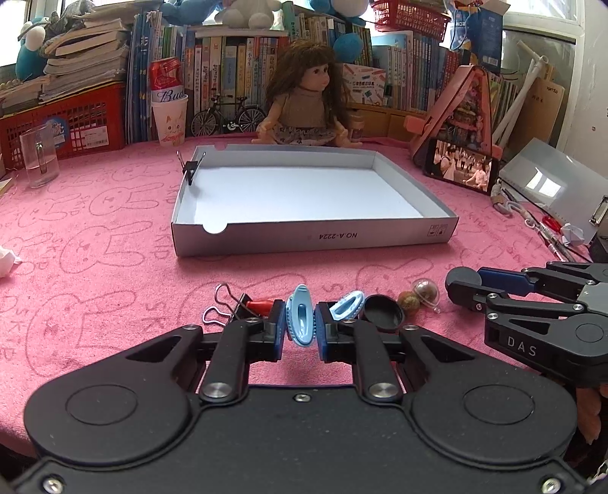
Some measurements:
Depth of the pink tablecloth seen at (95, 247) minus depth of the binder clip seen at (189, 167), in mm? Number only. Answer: -85
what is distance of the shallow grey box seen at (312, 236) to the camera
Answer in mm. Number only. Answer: 258
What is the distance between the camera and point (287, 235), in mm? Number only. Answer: 250
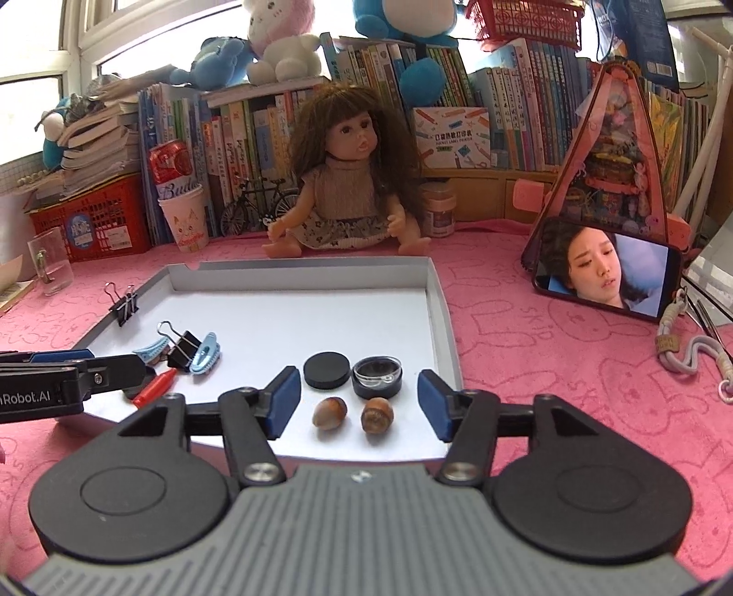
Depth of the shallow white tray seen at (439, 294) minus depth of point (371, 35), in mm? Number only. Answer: -180
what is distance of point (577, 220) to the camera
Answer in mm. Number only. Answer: 296
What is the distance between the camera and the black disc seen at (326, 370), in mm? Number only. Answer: 234
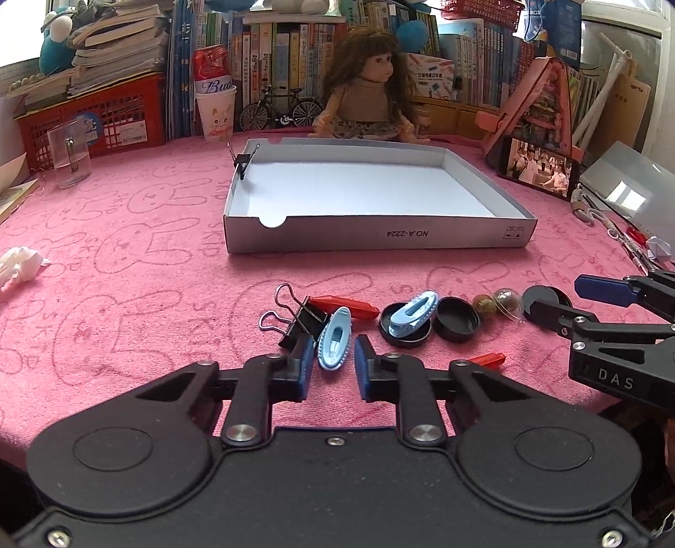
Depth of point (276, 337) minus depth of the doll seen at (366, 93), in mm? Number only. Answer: -321
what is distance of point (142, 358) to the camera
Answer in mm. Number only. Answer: 162
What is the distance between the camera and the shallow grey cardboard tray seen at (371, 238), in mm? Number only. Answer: 259
